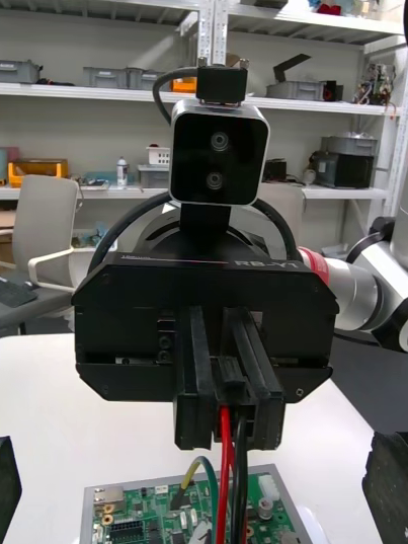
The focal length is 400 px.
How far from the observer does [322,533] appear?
1.633 ft

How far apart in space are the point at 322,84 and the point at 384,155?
27.73 inches

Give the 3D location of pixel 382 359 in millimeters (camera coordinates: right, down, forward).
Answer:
(1015, 497, 2262)

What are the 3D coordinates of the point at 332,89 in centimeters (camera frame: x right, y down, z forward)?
(89.0, -126.5, 272.7)

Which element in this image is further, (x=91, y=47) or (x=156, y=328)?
(x=91, y=47)

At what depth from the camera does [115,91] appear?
89.21 inches

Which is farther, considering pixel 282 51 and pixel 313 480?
pixel 282 51

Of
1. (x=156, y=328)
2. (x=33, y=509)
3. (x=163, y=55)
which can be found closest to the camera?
(x=156, y=328)

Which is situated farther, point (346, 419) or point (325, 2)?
point (325, 2)

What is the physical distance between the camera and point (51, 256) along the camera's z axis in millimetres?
1660

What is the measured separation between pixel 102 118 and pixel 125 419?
7.828ft

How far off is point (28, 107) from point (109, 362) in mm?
2800

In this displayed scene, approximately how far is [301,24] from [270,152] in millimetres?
860

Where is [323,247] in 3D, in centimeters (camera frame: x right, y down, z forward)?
(99.6, -20.3, 331.9)

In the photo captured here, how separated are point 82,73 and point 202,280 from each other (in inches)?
107.42

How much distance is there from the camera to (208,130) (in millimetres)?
173

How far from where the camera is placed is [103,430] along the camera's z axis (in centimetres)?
66.1

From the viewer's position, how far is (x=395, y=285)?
14.98 inches

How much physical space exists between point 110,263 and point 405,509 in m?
0.12

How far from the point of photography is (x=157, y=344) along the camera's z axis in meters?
0.17

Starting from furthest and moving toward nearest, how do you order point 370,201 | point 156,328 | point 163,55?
point 370,201 → point 163,55 → point 156,328

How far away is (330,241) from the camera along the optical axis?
3.31 meters

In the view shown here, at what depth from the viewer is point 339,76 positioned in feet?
9.51
